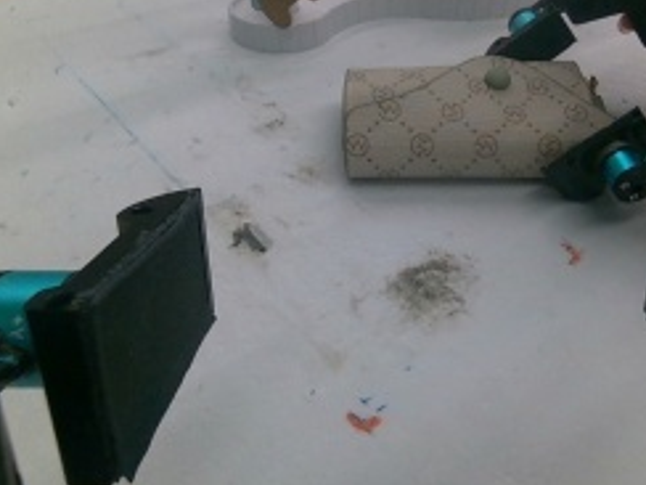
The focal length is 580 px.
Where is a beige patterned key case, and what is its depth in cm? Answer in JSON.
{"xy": [483, 117], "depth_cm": 21.8}
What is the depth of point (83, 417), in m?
0.07
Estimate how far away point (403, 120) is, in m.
0.21
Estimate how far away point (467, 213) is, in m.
0.22
